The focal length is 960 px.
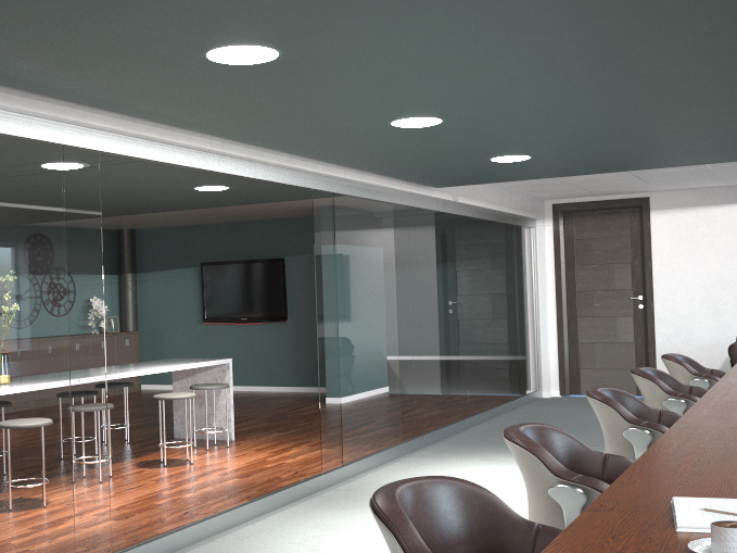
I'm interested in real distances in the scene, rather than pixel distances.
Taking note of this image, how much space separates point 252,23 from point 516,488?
3837mm

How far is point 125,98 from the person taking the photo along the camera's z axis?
3866 millimetres

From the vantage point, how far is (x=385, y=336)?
275 inches

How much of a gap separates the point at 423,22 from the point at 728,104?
2228 millimetres

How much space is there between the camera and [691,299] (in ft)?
33.6

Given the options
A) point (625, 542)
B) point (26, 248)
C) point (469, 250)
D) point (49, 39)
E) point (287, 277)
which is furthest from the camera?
point (287, 277)

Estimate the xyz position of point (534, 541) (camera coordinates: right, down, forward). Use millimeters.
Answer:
(383, 612, 2248)

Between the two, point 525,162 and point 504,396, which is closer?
point 525,162

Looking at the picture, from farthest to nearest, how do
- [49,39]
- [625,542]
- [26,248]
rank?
[26,248], [49,39], [625,542]

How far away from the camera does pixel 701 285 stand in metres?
10.2

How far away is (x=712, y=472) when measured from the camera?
2573 millimetres

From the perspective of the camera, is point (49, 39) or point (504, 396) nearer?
point (49, 39)

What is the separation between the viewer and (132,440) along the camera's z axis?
27.3ft

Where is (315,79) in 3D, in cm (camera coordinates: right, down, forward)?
(-21, -75, 369)

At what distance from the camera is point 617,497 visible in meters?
2.30

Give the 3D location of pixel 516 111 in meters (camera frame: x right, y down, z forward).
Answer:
(0.69, -0.77, 4.54)

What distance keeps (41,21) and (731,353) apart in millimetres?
7571

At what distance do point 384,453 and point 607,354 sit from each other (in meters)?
4.57

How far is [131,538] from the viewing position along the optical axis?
4860 millimetres

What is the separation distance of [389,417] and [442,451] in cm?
61

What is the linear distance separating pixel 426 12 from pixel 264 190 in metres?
4.63

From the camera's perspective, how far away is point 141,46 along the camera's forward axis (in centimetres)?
309

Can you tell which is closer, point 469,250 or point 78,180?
point 78,180
